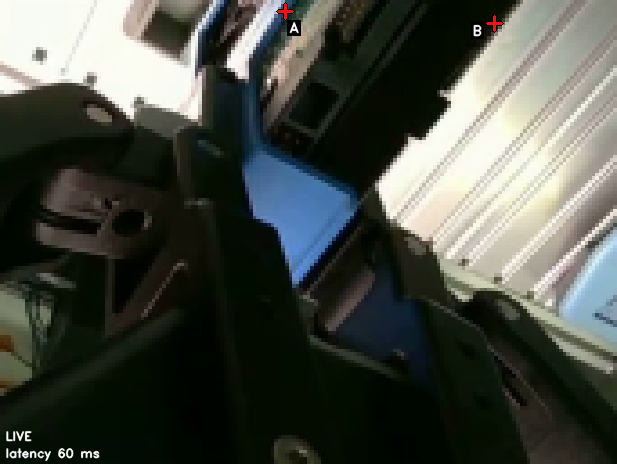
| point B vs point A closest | point B |
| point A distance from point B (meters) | 0.053 |
